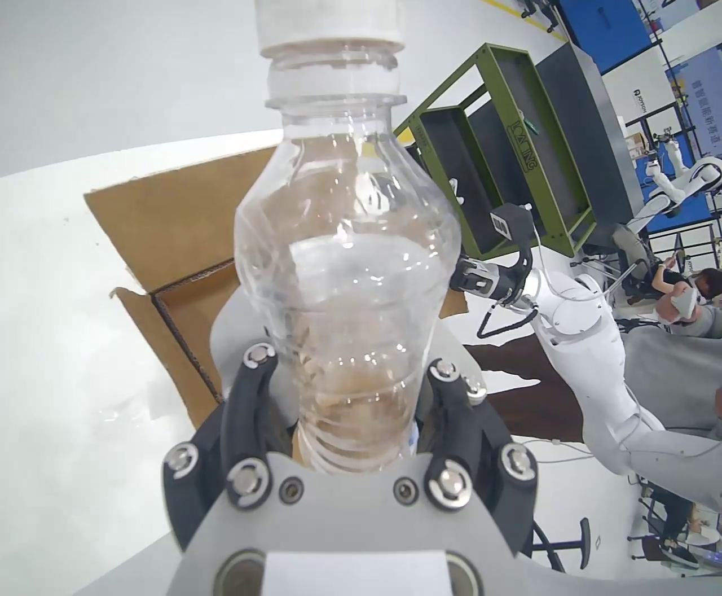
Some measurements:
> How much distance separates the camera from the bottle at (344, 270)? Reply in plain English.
65 mm, roughly.
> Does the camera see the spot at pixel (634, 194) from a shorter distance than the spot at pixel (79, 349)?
no
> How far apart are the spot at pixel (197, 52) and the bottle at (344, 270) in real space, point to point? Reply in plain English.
Best guess: 1621 mm.
